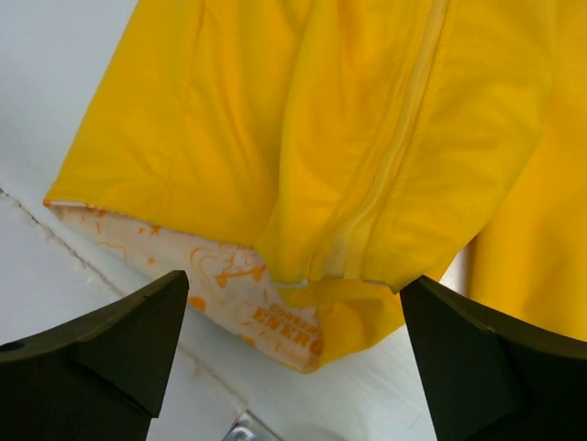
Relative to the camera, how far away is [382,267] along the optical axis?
0.497 feet

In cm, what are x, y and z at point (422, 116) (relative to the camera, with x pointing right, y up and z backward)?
(6.3, 5.6, -18.6)

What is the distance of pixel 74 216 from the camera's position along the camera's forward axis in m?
0.303

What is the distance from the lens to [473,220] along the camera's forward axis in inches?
6.17

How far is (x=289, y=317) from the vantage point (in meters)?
0.272

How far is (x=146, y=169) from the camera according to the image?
283 mm

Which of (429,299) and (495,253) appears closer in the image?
(429,299)

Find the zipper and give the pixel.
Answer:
(385,165)

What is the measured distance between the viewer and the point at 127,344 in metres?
0.096

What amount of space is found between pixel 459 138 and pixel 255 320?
189 millimetres

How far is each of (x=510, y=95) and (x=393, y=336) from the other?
0.176 m

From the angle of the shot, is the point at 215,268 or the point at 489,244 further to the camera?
the point at 215,268

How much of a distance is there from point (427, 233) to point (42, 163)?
0.327 meters

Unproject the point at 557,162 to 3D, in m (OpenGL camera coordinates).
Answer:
(0.177, 0.043, -0.245)

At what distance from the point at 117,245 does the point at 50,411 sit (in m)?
0.252

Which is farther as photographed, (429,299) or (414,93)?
(414,93)

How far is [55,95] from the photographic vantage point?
0.319 m

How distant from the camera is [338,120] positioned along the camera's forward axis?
210 millimetres
